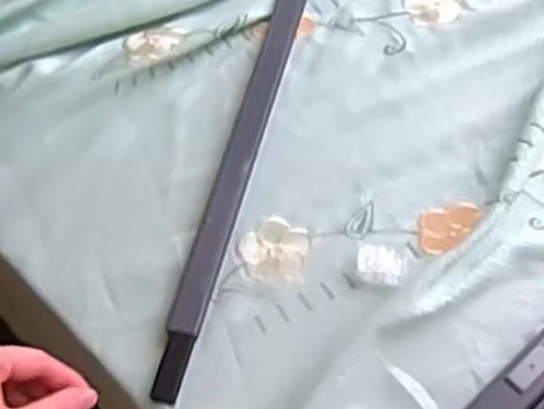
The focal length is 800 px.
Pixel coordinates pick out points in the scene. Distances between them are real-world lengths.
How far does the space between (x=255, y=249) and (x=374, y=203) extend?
0.110 m

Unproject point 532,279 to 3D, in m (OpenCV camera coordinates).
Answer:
(0.212, 0.061, 0.641)

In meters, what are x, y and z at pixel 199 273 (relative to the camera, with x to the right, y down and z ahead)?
(-0.058, 0.056, 0.657)

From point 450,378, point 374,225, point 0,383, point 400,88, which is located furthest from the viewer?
point 400,88

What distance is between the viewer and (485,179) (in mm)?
695

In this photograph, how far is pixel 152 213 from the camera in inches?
28.18

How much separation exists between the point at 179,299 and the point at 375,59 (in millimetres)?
308

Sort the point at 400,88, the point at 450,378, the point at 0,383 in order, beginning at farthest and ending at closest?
the point at 400,88 > the point at 450,378 > the point at 0,383

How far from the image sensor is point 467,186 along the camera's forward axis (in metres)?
0.696

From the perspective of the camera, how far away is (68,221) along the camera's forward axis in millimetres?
712

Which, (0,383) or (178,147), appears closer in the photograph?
(0,383)

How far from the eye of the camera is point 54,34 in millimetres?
802

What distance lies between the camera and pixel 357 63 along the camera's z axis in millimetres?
778

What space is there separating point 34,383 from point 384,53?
45.0 cm

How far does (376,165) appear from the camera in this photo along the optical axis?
0.718 m

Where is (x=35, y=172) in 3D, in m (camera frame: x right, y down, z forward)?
(-0.210, -0.029, 0.735)

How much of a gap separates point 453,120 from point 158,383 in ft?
1.155

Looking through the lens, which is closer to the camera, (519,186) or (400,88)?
(519,186)

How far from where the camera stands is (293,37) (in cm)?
80.0

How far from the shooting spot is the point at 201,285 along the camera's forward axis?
652 millimetres

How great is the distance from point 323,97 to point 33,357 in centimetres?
37.0

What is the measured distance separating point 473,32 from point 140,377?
456 mm

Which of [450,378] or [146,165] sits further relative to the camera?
[146,165]
